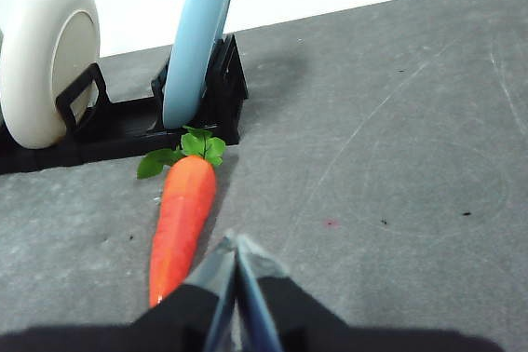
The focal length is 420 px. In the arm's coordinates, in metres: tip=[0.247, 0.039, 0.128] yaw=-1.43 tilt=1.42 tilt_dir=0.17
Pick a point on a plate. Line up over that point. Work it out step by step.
Plate: at (50, 44)
Going straight down, the gripper lands: below the image
Error right in the image ≈ -0.171 m
Error up in the image ≈ 0.285 m
Image right, in the arm's axes = (cos(yaw), sin(yaw)) = (cos(-1.43), sin(-1.43)) = (0.140, -0.990)
Image up, in the arm's axes = (-sin(yaw), cos(yaw)) = (0.990, 0.140)
Move = error right × image right + error up × image up = -0.171 × (0.140, -0.990) + 0.285 × (0.990, 0.140) = (0.258, 0.209) m
Goal = tip + move = (0.247, 0.039) + (0.258, 0.209) = (0.505, 0.248) m
Length of the move = √(0.258² + 0.209²) = 0.332 m
Lined up already (within 0.02 m)? 0.332 ≥ 0.02, so no
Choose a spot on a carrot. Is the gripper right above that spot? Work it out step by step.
Carrot: at (189, 185)
Going straight down, the gripper lands: below the image
Error right in the image ≈ -0.052 m
Error up in the image ≈ 0.165 m
Image right, in the arm's axes = (cos(yaw), sin(yaw)) = (cos(-1.43), sin(-1.43)) = (0.140, -0.990)
Image up, in the arm's axes = (-sin(yaw), cos(yaw)) = (0.990, 0.140)
Move = error right × image right + error up × image up = -0.052 × (0.140, -0.990) + 0.165 × (0.990, 0.140) = (0.156, 0.075) m
Goal = tip + move = (0.247, 0.039) + (0.156, 0.075) = (0.403, 0.114) m
Length of the move = √(0.156² + 0.075²) = 0.173 m
Lined up (within 0.02 m)? 0.173 ≥ 0.02, so no
